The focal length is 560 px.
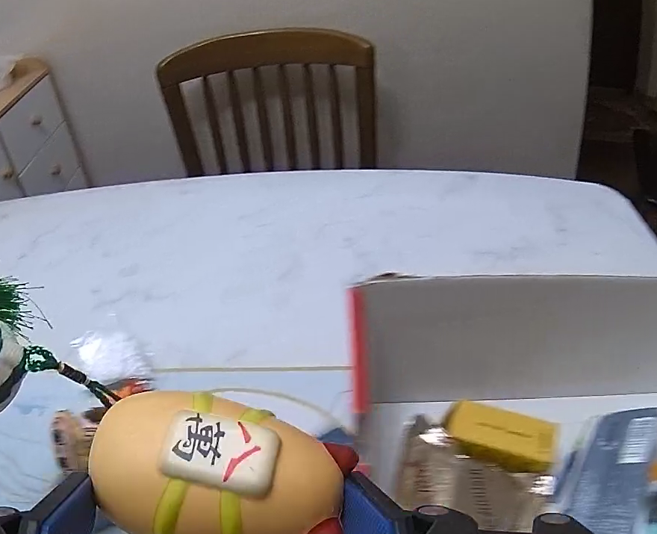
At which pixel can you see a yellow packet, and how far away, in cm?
[506, 435], 32.5 cm

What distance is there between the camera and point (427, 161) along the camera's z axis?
4.539 ft

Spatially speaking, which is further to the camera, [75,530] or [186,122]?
[186,122]

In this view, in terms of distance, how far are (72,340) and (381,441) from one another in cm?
28.7

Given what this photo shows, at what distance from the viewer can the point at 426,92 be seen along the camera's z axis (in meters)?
1.269

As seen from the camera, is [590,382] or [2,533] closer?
[2,533]

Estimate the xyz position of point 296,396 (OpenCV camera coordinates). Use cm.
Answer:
(-2.2, 9.4, 40.0)

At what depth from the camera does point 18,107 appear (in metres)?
1.032

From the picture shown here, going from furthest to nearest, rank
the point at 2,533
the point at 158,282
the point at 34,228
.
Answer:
1. the point at 34,228
2. the point at 158,282
3. the point at 2,533

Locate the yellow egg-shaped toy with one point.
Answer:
[219, 476]

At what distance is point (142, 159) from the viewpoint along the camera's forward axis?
4.449 ft

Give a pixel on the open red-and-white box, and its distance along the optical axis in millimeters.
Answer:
(543, 330), 345 millimeters

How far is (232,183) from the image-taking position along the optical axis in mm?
648

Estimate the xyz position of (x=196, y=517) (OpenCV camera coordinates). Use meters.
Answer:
(-0.030, 0.058, 0.119)

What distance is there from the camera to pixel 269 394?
402 mm

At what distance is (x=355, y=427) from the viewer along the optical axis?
257mm

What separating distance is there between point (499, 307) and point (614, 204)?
1.145 ft

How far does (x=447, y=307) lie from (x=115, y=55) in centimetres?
113.7

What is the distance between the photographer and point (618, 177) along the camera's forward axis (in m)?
2.130

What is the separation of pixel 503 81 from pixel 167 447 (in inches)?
51.61
